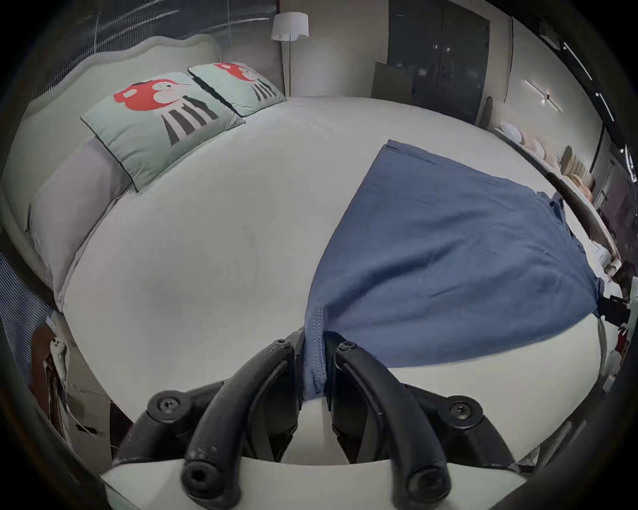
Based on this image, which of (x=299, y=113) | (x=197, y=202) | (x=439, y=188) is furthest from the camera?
(x=299, y=113)

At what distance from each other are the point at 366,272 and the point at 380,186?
0.144m

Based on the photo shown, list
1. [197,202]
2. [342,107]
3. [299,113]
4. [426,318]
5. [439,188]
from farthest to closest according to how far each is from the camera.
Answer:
[342,107]
[299,113]
[439,188]
[197,202]
[426,318]

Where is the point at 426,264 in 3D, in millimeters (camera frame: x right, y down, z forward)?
(112, 10, 178)

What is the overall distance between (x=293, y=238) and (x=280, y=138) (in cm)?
29.7

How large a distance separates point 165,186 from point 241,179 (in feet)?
0.614

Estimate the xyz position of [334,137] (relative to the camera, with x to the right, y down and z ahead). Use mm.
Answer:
(30, -241, 340)

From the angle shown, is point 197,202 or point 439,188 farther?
point 439,188

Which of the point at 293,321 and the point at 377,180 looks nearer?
the point at 293,321

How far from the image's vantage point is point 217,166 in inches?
11.29

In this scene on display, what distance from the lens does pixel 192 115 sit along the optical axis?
12.91 inches

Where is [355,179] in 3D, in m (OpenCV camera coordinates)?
(0.046, -0.098, 0.233)

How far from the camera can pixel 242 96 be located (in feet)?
1.851

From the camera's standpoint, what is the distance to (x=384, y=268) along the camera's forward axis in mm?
171

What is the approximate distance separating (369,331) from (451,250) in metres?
0.134

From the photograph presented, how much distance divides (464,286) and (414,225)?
0.092 metres

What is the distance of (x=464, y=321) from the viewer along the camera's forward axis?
0.137 m

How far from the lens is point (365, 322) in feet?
0.488

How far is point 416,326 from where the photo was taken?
14.2 centimetres

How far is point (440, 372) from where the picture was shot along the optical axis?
11.9 cm

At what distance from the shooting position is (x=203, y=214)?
0.674ft

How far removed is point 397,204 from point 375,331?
167 millimetres

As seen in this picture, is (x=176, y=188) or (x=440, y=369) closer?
(x=440, y=369)
